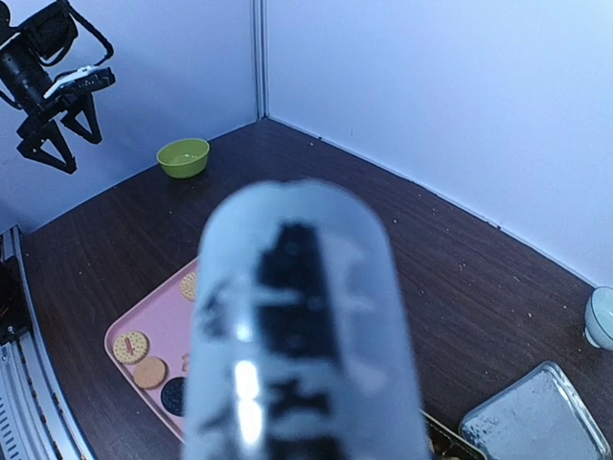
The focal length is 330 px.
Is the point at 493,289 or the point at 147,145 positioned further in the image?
the point at 147,145

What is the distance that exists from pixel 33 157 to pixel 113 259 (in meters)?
0.218

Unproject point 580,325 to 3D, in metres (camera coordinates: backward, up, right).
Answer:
(-0.386, -0.159, 0.439)

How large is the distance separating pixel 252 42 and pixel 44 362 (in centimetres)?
84.5

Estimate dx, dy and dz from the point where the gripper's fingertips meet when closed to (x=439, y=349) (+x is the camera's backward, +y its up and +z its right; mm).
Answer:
(-283, -101, 162)

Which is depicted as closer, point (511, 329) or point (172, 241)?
point (511, 329)

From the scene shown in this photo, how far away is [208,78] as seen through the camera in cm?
73.0

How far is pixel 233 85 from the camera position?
79.8cm

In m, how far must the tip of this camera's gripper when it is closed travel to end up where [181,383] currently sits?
0.297

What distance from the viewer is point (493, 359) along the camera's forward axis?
1.176 ft

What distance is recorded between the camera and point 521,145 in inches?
18.66

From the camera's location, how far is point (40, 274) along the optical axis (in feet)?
1.395

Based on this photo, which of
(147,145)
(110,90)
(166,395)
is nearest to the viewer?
(166,395)

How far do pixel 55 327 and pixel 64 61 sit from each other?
0.489 metres

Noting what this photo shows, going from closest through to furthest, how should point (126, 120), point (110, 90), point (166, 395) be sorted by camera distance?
point (166, 395) < point (110, 90) < point (126, 120)

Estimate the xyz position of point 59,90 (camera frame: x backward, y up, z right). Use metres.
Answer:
(-0.304, 0.176, -0.323)

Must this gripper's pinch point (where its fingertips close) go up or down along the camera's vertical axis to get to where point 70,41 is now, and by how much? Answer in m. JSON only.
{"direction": "up", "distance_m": 0.314}

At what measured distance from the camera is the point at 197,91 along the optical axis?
2.386ft

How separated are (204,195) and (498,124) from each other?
0.558 meters

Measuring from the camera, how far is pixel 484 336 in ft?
1.265

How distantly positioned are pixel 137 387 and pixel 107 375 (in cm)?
5.4

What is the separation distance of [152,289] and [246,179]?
300 mm

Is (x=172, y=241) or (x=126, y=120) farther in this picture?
(x=126, y=120)

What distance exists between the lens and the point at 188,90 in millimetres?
708

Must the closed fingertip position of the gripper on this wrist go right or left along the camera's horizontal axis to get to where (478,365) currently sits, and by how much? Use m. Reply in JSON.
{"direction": "right", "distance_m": 0.213}

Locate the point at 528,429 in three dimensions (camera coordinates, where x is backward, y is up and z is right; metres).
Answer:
(-0.280, -0.245, 0.263)

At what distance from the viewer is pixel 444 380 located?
342 mm
